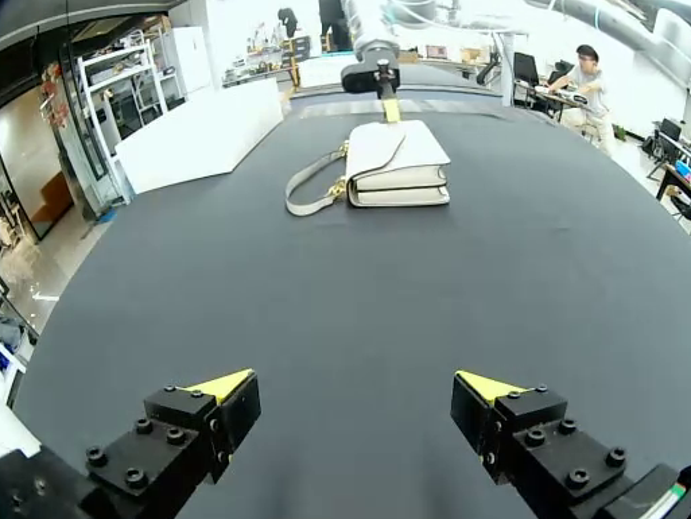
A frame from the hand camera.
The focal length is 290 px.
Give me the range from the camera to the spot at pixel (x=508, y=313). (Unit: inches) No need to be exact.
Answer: Somewhere near 9 inches.
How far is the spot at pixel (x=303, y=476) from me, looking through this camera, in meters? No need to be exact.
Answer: 0.15 meters.
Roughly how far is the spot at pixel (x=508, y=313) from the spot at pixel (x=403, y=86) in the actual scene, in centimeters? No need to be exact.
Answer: Best guess: 127 centimeters.
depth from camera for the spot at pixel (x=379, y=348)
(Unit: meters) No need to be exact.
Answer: Roughly 0.23 meters from the viewpoint.
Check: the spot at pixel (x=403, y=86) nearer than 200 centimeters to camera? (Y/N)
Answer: Y
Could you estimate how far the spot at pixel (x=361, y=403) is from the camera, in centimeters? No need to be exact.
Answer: 19 centimeters from the camera.
